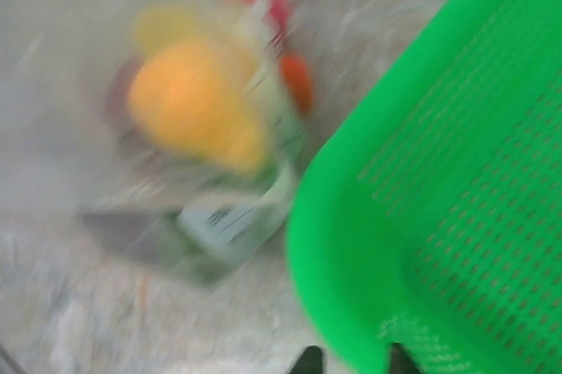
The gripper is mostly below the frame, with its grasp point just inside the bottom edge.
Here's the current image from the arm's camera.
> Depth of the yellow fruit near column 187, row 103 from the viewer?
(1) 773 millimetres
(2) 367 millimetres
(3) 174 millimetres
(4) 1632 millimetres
(3) 174 millimetres
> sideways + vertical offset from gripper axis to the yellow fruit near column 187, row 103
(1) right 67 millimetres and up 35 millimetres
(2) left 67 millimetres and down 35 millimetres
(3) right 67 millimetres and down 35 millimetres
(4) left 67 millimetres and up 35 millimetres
(4) left 67 millimetres and up 35 millimetres
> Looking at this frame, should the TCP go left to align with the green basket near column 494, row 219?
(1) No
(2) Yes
(1) No
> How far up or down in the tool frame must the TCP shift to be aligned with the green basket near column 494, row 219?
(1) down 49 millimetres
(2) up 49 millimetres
(1) down 49 millimetres
